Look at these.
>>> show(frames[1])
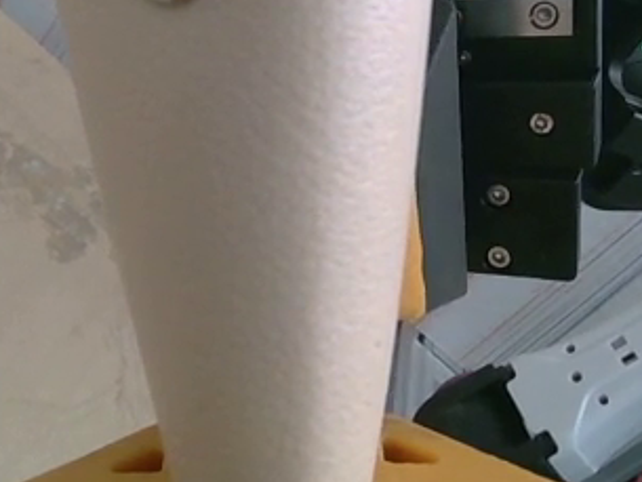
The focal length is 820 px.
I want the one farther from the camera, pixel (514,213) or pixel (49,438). Pixel (49,438).
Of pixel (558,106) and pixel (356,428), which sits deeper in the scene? Pixel (558,106).
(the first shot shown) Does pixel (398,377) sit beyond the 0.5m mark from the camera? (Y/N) Y.
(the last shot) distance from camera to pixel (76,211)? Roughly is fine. 0.58m.
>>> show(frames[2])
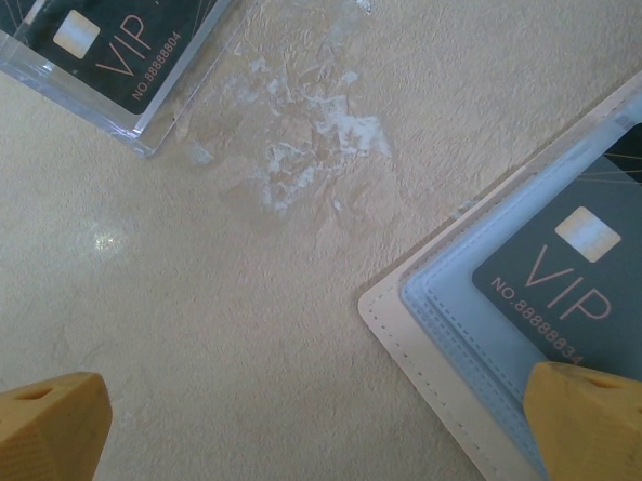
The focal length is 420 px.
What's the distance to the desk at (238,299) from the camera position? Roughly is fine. 0.13m.
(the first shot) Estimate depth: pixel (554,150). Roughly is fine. 0.18m.
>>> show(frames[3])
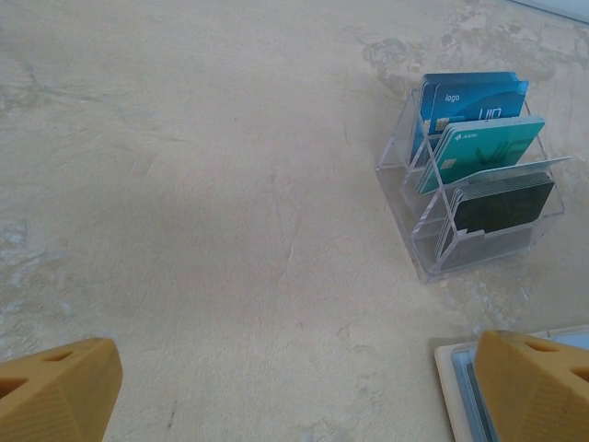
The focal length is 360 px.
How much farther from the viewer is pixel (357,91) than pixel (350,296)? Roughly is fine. 0.08m.
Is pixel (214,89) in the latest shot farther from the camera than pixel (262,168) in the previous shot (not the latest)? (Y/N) Y.
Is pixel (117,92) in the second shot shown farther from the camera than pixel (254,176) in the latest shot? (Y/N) N.
